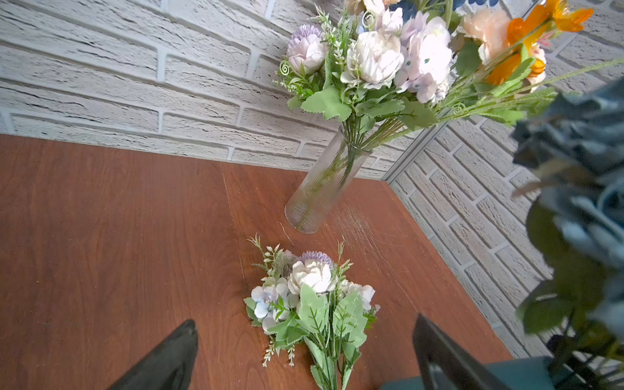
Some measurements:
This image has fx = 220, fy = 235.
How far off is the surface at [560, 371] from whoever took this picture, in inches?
7.3 inches

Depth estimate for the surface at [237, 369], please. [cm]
26.4 centimeters

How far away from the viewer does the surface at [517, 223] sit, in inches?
21.9 inches

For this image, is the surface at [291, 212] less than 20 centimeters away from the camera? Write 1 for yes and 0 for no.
0

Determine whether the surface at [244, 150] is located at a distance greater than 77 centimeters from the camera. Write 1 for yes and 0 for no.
0

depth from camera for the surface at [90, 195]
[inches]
12.2 inches

